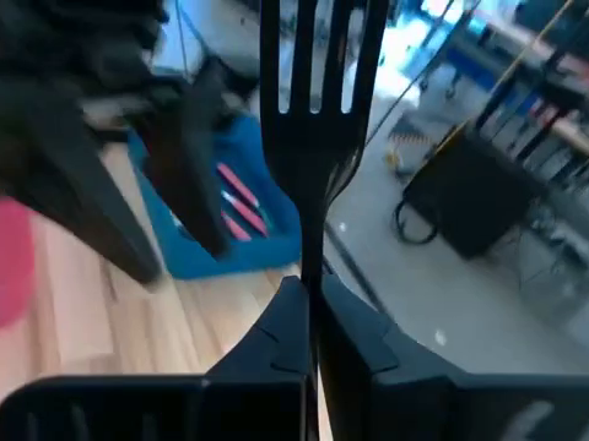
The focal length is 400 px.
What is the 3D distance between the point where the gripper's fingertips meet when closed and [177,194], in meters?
0.099

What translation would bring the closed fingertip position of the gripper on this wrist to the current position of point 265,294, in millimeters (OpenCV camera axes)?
(-39, 66, 347)

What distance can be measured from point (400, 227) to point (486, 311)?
626mm

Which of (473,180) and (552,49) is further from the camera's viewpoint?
(552,49)

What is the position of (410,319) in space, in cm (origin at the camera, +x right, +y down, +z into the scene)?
(52.7, 45.1, 183.1)

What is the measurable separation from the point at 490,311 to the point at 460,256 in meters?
0.384

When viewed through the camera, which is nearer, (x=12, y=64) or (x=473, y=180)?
(x=12, y=64)

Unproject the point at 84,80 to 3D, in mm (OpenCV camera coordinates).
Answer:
(-84, -56, 155)

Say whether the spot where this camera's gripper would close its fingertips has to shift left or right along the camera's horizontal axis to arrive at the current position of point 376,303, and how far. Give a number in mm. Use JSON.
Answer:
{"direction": "right", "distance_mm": 362}

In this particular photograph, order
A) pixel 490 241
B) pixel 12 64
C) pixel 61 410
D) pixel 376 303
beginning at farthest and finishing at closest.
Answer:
pixel 490 241, pixel 376 303, pixel 12 64, pixel 61 410

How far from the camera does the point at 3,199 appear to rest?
152mm

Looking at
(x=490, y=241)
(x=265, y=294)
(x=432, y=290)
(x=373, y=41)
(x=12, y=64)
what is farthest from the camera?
(x=490, y=241)

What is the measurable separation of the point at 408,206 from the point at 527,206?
2.100 feet

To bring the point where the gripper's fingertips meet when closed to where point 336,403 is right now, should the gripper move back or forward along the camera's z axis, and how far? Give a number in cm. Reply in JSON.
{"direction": "back", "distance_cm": 2.9}

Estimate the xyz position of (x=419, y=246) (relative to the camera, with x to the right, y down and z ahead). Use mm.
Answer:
(707, 151, 2294)

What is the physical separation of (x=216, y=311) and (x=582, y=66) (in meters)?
2.896

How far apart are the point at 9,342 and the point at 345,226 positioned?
6.248ft

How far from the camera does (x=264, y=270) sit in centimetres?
48.2

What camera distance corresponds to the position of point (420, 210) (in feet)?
8.034

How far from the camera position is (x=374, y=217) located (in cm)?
232.3

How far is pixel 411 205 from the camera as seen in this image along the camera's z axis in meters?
2.480

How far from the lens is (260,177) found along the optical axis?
58.4 centimetres

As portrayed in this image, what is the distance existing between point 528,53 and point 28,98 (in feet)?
10.025

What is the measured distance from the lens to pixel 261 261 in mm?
459

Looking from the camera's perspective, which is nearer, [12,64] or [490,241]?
[12,64]

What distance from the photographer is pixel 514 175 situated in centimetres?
210.4

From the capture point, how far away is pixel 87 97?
0.157 m
